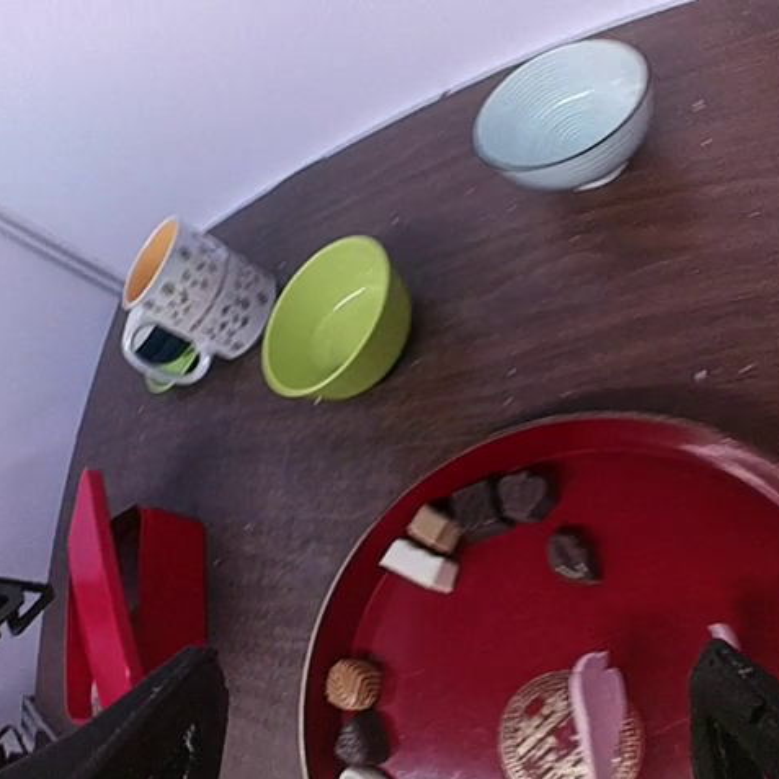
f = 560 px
Check the distance from my fingertips to the red plate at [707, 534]. Use cm. Roughly 16.5 centimetres.
